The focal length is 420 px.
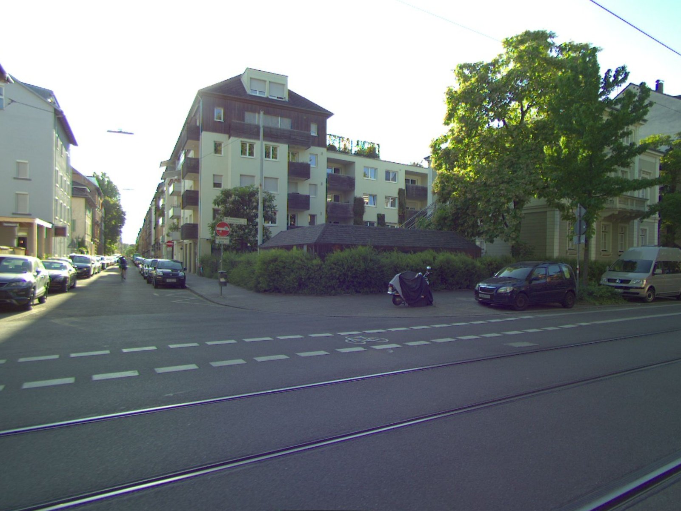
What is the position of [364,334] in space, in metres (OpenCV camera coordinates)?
(0.45, 1.49, 8.24)

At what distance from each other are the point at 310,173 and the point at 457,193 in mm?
20675

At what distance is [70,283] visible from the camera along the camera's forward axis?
2043 cm

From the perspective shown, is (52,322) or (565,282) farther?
(565,282)

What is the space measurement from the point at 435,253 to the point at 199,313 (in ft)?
38.8

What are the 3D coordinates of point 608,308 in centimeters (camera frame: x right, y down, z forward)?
(864, 166, 1394)

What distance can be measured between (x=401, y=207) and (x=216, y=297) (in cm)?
3547

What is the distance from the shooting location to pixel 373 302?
45.8 feet

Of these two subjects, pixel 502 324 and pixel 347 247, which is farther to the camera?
pixel 347 247

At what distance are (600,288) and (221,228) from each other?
15.8m

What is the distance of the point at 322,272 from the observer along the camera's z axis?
16727mm

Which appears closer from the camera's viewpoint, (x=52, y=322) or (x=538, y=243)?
(x=52, y=322)

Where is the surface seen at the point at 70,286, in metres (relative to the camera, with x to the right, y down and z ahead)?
(-12.54, 1.38, 18.87)

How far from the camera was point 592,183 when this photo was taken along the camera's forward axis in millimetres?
18613

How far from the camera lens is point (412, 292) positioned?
1428 cm

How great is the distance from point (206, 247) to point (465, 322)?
96.6 feet

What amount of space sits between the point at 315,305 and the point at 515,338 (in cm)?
669

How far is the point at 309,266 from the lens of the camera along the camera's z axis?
55.1 feet

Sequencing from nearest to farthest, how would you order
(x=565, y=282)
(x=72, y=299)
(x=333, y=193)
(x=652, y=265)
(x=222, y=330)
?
(x=222, y=330)
(x=72, y=299)
(x=565, y=282)
(x=652, y=265)
(x=333, y=193)

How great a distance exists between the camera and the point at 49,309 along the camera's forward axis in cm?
1069

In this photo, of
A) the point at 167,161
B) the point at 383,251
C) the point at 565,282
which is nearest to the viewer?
the point at 565,282

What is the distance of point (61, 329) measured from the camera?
7.83 meters

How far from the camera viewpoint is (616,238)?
31223 mm
